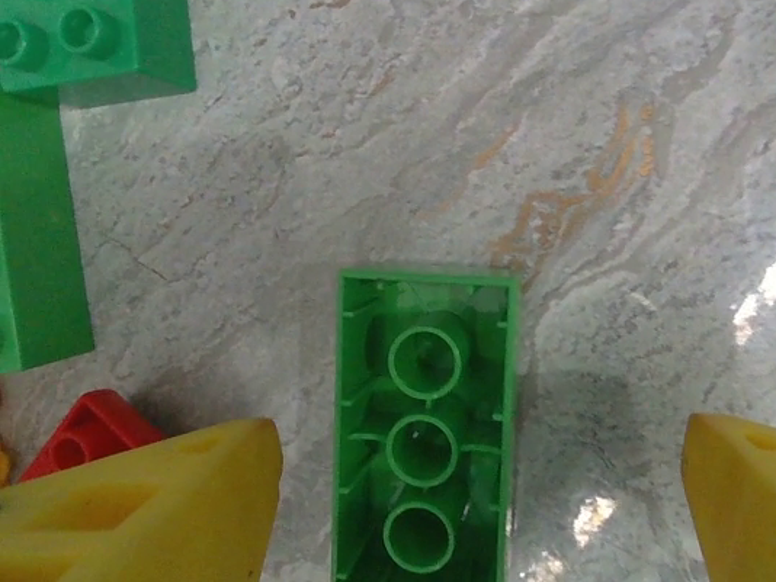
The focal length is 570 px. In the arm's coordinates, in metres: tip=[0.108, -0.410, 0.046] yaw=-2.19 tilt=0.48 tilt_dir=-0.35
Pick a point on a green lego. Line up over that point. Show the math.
Green lego: at (397, 524)
Going straight down, the gripper lands at: (485, 430)
Offset right in the picture ≈ -0.017 m
Offset up in the picture ≈ -0.018 m
Picture right, in the arm's axes = (cos(yaw), sin(yaw)) = (cos(-2.19), sin(-2.19)) = (-0.580, -0.814)
Picture up, in the arm's axes = (-sin(yaw), cos(yaw)) = (0.814, -0.580)
Move = offset right · picture right + offset up · picture up = -0.017 · (-0.580, -0.814) + (-0.018) · (0.814, -0.580) = (-0.005, 0.024) m
Goal = tip + move = (0.108, -0.410) + (-0.005, 0.024) = (0.103, -0.386) m
Length of the move = √((-0.005)² + 0.024²) = 0.025 m
Lined up already (within 0.02 m)? 0.025 ≥ 0.02, so no
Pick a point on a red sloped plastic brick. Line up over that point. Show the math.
Red sloped plastic brick: at (100, 428)
Going straight down, the gripper lands at: (485, 430)
Offset right in the picture ≈ -0.083 m
Offset up in the picture ≈ -0.005 m
Picture right, in the arm's axes = (cos(yaw), sin(yaw)) = (cos(-2.19), sin(-2.19)) = (-0.580, -0.814)
Picture up, in the arm's axes = (-sin(yaw), cos(yaw)) = (0.814, -0.580)
Move = offset right · picture right + offset up · picture up = -0.083 · (-0.580, -0.814) + (-0.005) · (0.814, -0.580) = (0.044, 0.070) m
Goal = tip + move = (0.108, -0.410) + (0.044, 0.070) = (0.152, -0.340) m
Length of the move = √(0.044² + 0.070²) = 0.083 m
Lined up already (within 0.02 m)? 0.083 ≥ 0.02, so no
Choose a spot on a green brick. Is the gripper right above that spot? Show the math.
Green brick: at (45, 327)
Going straight down, the gripper lands at: (485, 430)
Offset right in the picture ≈ -0.097 m
Offset up in the picture ≈ 0.016 m
Picture right, in the arm's axes = (cos(yaw), sin(yaw)) = (cos(-2.19), sin(-2.19)) = (-0.580, -0.814)
Picture up, in the arm's axes = (-sin(yaw), cos(yaw)) = (0.814, -0.580)
Move = offset right · picture right + offset up · picture up = -0.097 · (-0.580, -0.814) + 0.016 · (0.814, -0.580) = (0.069, 0.070) m
Goal = tip + move = (0.108, -0.410) + (0.069, 0.070) = (0.177, -0.340) m
Length of the move = √(0.069² + 0.070²) = 0.098 m
Lined up (within 0.02 m)? 0.098 ≥ 0.02, so no
